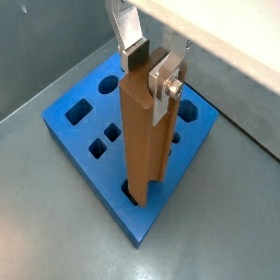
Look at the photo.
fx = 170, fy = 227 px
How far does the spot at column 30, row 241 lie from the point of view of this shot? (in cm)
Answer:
Roughly 25.6cm from the viewpoint.
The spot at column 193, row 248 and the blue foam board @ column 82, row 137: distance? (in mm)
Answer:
I'd say 221mm.
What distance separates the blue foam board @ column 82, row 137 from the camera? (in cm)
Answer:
It's about 28.0cm away.
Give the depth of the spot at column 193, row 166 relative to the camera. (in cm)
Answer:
I'd estimate 32.7cm.
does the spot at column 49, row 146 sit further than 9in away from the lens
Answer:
yes
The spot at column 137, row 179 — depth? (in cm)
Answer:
19.0cm from the camera.
